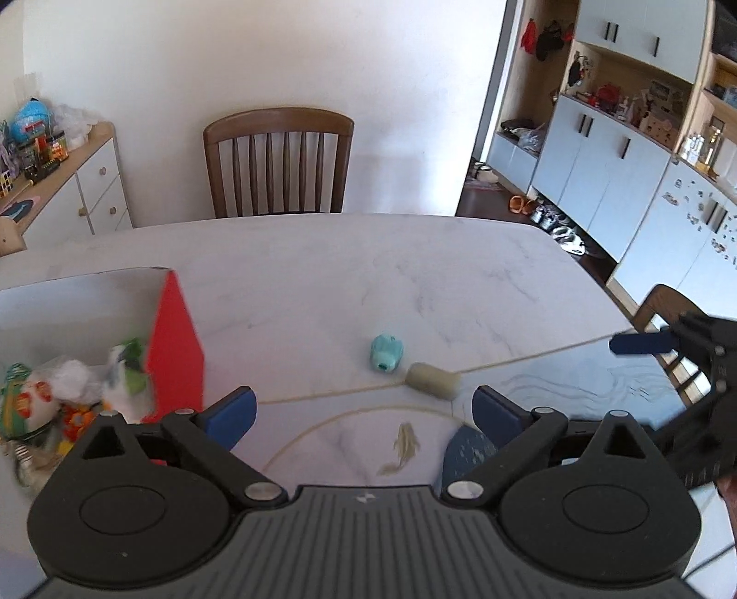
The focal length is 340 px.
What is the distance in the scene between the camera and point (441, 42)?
886mm

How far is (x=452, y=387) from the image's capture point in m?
0.298

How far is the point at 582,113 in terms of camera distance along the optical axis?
1704 mm

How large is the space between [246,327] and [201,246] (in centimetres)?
16.8

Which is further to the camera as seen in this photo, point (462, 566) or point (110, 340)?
point (110, 340)

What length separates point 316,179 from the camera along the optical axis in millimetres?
1080

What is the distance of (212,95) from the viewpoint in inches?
32.94

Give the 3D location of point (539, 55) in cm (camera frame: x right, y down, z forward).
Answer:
(149.3, -214.8, 207.4)

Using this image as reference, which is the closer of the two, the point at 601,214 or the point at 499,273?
the point at 499,273

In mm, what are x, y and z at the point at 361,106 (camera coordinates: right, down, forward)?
(-10, -667, 1010)

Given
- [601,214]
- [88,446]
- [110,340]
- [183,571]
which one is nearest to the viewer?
[183,571]

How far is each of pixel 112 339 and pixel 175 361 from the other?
11.0 cm

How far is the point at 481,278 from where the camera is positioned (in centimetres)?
44.9

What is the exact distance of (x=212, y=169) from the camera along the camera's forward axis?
35.69 inches

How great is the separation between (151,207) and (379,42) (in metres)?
0.952

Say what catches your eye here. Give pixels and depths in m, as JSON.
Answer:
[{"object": "wooden chair", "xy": [279, 120], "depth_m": 0.904}, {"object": "small turquoise toy", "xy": [386, 353], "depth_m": 0.314}, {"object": "beige cylinder", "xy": [433, 380], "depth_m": 0.301}, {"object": "white marble table", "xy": [415, 277], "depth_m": 0.431}, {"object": "red box", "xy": [178, 350], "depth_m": 0.223}]

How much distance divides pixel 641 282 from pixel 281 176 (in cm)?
201.0

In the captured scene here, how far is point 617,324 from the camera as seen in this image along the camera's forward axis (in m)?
0.422
